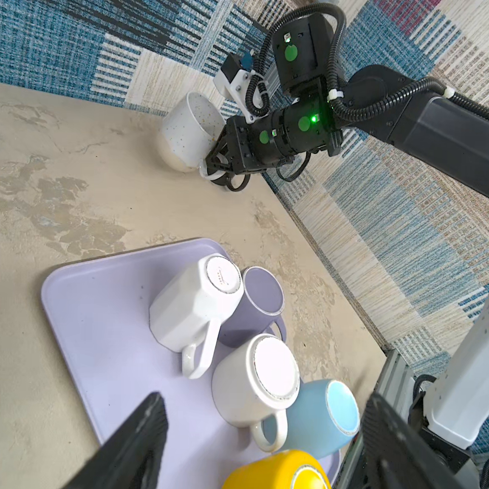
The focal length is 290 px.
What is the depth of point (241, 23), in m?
0.626
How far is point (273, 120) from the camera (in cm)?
36.3
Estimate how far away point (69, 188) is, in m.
0.395
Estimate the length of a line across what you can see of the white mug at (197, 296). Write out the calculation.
Real size ~ 12.6 cm
Opposite edges: (173, 350), (217, 254)
Size in the image = sqrt((217 - 173)**2 + (350 - 254)**2) = 106 px
